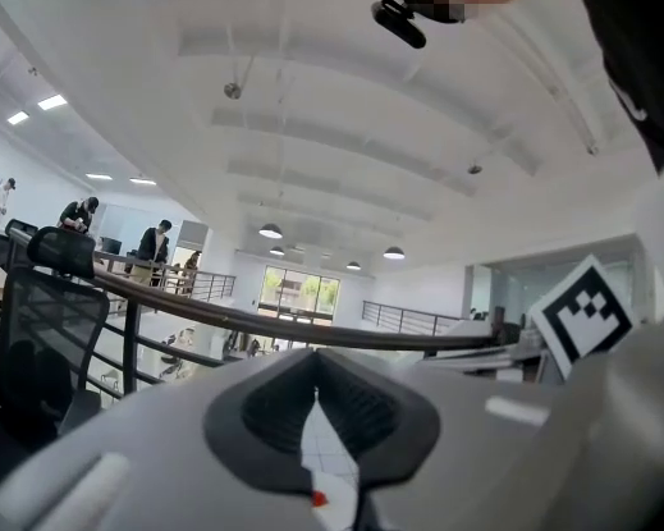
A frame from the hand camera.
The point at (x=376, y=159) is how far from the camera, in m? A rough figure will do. 3.18
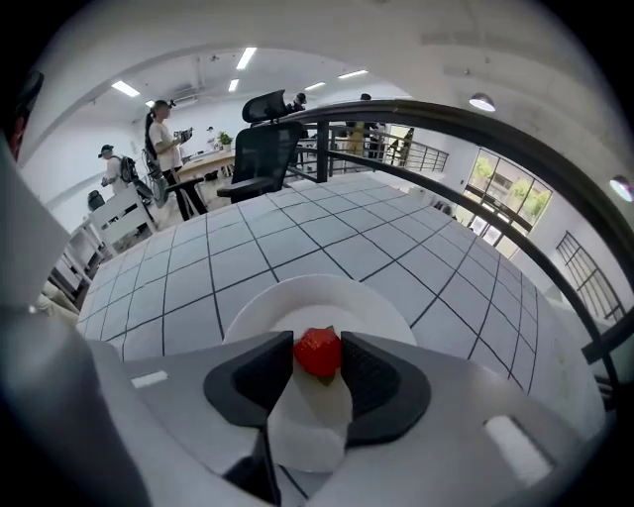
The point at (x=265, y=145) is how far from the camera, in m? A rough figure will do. 0.76
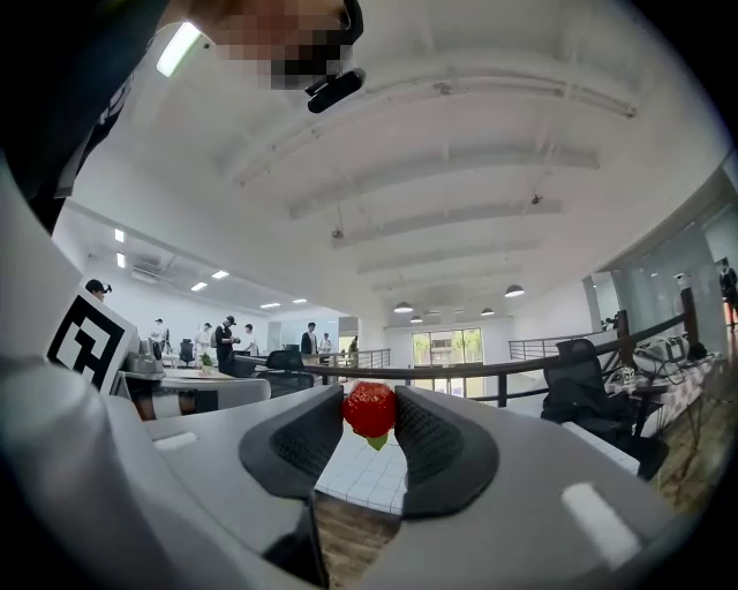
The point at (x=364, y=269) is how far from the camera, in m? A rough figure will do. 5.31
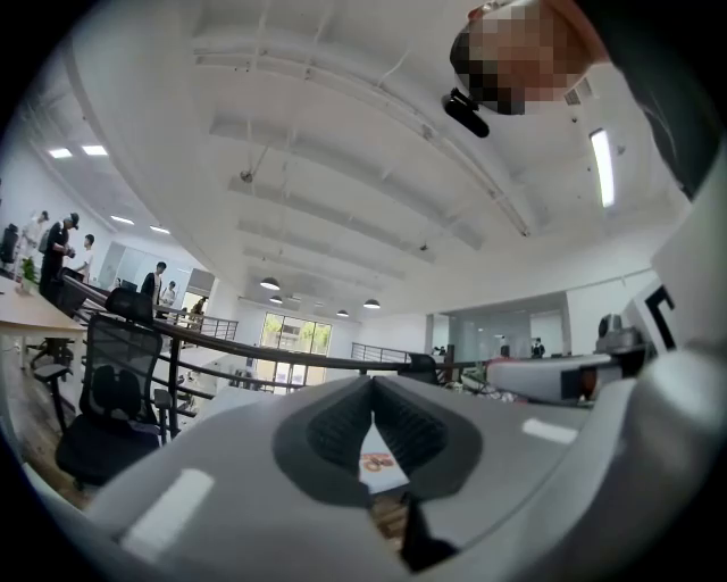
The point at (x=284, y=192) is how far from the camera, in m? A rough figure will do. 2.98
